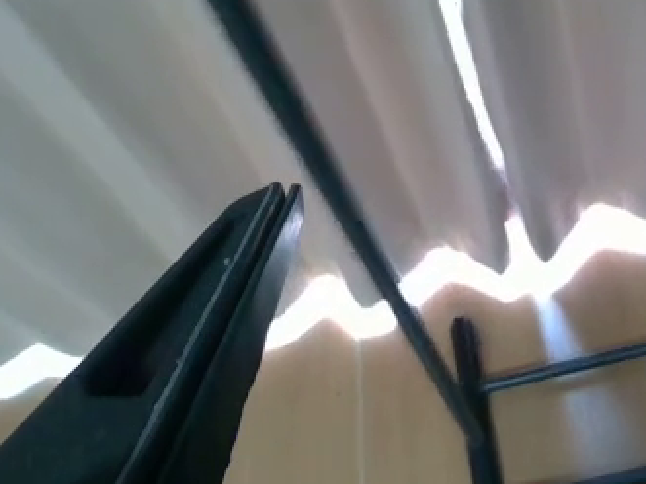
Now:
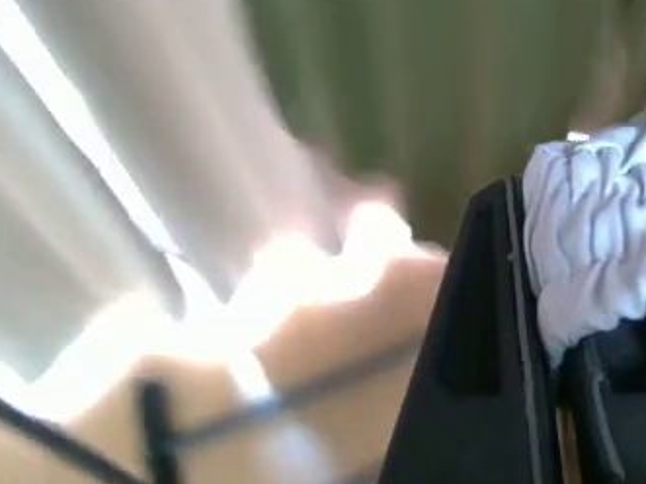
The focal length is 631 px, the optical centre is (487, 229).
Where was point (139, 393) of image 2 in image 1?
[448, 333]
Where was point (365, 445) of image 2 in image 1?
out of view
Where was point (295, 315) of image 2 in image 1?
[601, 275]
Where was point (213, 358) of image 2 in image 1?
[518, 308]
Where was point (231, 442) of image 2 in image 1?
[536, 394]
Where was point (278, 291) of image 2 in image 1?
[587, 248]
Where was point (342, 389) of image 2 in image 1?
out of view
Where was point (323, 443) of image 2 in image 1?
[634, 412]
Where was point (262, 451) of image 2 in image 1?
[569, 409]
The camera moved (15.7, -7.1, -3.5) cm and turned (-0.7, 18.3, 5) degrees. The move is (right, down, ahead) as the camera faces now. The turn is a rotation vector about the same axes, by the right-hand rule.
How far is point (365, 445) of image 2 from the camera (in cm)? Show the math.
In image 1: out of view, so can't triangulate
Depth by eye ≈ 78.8 cm
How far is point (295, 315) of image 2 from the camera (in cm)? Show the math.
In image 1: (601, 275)
Lens distortion: small
Without the rotation = (601, 275) rotated by (0.7, -18.3, -5) degrees = (401, 266)
Disparity in x = 401 - 295 = 106 px
Pixels from centre = 401 - 487 = -86 px
Depth = (focal length × move right - pixels from centre × move ahead) / disparity = (631 × 15.7 - (-86) × (-3.5)) / 106 = (9906.7 - 301) / 106 = 9605.7 / 106 = 90.6 cm
